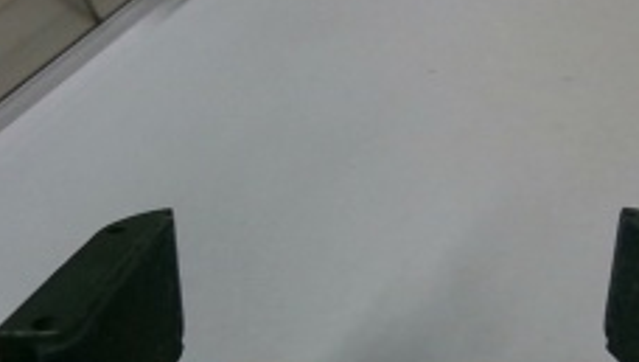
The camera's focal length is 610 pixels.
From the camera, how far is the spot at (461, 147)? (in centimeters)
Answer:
17.9
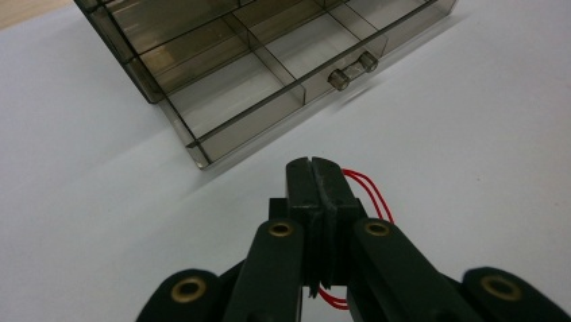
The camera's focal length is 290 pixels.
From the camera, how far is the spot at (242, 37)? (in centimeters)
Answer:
21.1
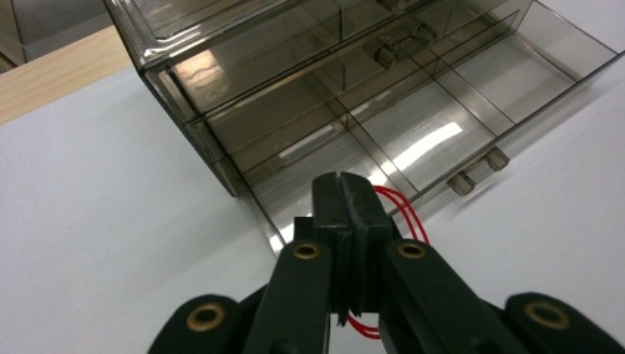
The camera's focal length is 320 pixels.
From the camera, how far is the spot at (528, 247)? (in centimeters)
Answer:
17.1
